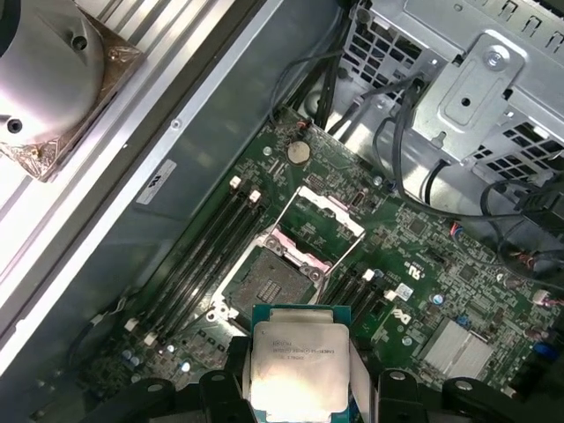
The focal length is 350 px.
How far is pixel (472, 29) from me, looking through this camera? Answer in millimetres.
Pixel (472, 29) sits about 232 millimetres away.

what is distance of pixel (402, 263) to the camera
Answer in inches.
11.9 inches or so.

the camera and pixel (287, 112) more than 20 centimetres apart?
Yes.

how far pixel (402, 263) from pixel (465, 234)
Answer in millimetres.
My estimate is 61 millimetres.

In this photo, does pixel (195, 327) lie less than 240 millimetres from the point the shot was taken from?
No.

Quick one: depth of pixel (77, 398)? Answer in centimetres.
Estimated at 25.1 centimetres.

